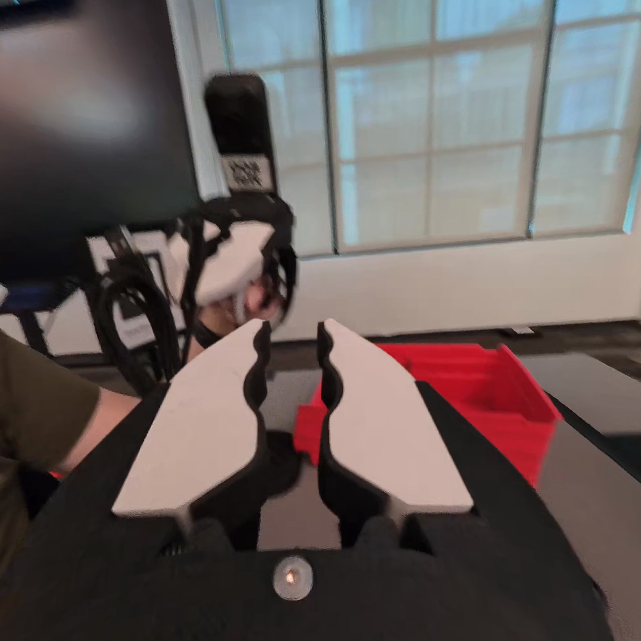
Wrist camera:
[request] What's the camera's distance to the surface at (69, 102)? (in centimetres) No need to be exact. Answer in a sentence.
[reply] The range from the camera to the surface at (69, 102) is 126 cm.
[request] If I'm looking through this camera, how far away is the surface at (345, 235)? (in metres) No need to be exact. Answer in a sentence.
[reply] The surface at (345, 235) appears at a camera distance of 2.92 m.
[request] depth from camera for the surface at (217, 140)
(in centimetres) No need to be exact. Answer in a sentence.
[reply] In this image, the depth of the surface at (217, 140) is roughly 26 cm.
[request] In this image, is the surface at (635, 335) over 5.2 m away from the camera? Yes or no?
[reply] No.
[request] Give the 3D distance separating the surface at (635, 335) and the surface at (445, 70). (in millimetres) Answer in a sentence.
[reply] Going straight from the surface at (635, 335) to the surface at (445, 70) covers 2458 mm.
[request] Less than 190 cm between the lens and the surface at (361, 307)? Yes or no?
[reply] No.
